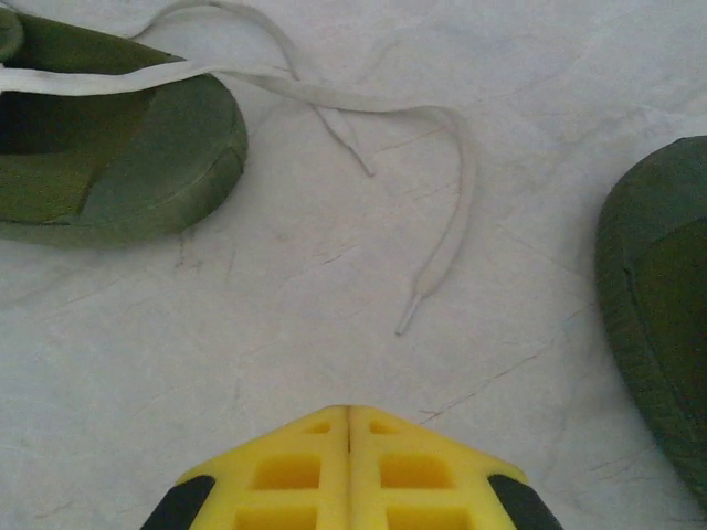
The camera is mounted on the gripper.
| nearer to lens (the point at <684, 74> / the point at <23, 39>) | The point at <23, 39>. |
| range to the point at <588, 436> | 6.9in. |
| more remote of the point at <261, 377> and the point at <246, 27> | The point at <246, 27>. |
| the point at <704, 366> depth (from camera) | 6.0in. |
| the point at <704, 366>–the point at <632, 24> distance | 8.2in. |
